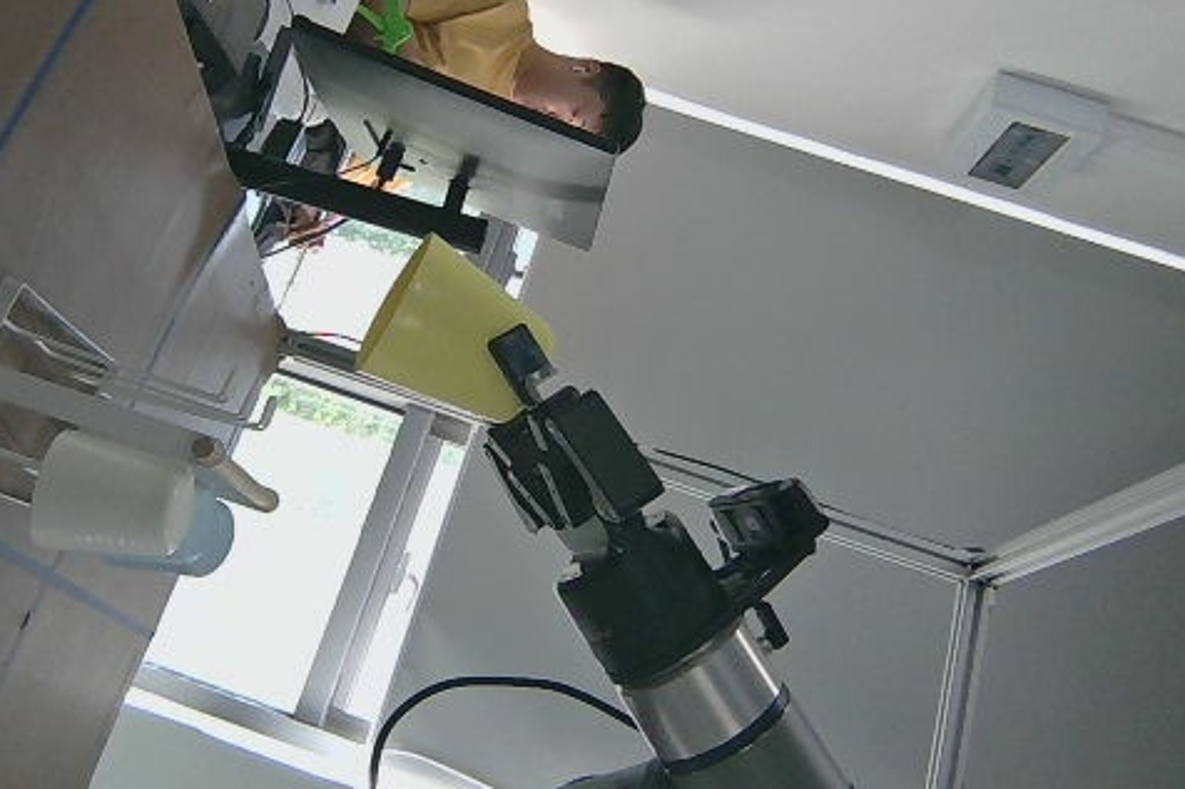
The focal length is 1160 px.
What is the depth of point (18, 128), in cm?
71.1
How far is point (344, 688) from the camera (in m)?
2.687
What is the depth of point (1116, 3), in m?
2.190
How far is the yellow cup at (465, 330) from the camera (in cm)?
60.6
